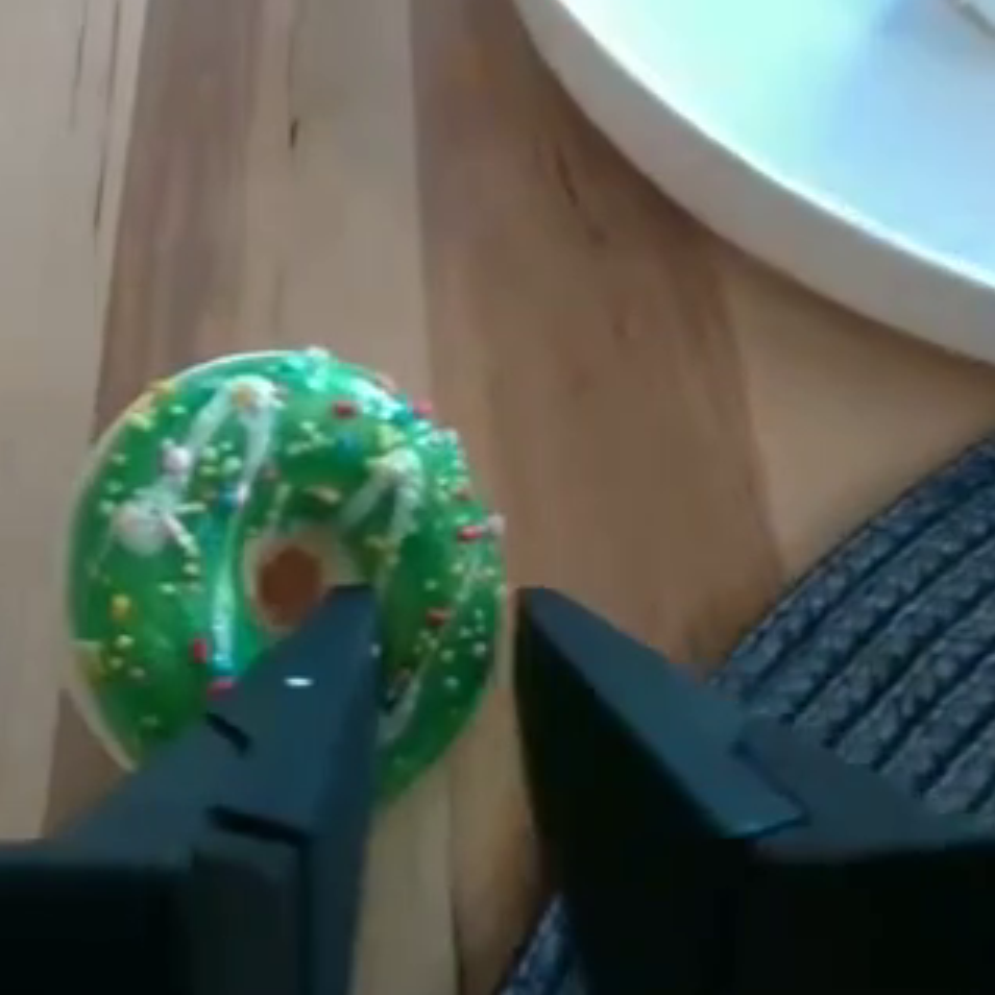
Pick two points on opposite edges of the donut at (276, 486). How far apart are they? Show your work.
Actual size ≈ 4.4 cm
Opposite edges: (69, 539), (504, 592)
Apparent size = sqrt((504 - 69)^2 + (592 - 539)^2) = 438 px
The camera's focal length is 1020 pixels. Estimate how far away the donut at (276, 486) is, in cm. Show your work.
Depth = focal length * actual size / apparent size = 1020 * 4.4 / 438 = 10.2 cm
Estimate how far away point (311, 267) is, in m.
0.142
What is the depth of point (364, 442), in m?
0.102
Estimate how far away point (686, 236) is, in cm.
14.8
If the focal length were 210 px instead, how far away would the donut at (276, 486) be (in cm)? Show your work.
Depth = focal length * actual size / apparent size = 210 * 4.4 / 438 = 2.1 cm
